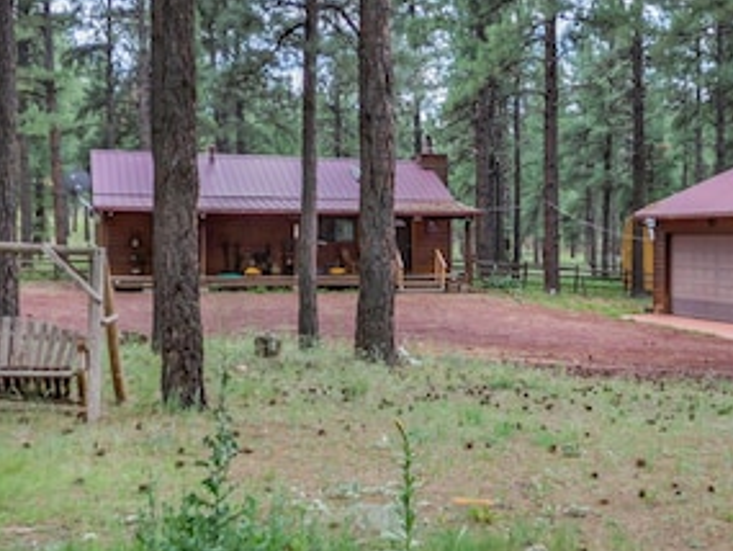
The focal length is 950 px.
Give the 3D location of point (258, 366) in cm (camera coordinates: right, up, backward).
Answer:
(-120, -106, -1143)

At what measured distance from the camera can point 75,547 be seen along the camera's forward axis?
13.8 feet

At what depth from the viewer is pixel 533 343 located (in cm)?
1570

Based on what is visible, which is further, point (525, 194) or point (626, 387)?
point (525, 194)

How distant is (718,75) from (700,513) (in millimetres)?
23754

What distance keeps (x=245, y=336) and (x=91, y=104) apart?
26189mm

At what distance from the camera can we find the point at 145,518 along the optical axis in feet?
14.1

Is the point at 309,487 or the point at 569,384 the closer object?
the point at 309,487

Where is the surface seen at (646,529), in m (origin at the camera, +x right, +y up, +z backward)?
(1.39, -1.26, -4.55)

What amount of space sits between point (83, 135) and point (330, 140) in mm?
12251

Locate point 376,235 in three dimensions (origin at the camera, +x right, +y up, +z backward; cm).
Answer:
(16, 49, -1177)

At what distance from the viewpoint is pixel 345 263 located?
2985cm

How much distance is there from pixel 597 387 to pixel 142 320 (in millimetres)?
11538

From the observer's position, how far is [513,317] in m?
20.8

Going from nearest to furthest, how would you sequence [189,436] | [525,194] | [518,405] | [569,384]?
[189,436], [518,405], [569,384], [525,194]

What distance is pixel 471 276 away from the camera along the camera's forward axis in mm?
30489

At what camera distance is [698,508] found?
4883 millimetres

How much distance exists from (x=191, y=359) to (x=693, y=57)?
24.4 m

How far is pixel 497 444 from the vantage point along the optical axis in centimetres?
679

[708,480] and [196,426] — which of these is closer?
[708,480]

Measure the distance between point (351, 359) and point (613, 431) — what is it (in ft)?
17.0

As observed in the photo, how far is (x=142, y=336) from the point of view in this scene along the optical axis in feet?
49.2

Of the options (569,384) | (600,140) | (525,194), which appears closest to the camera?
(569,384)
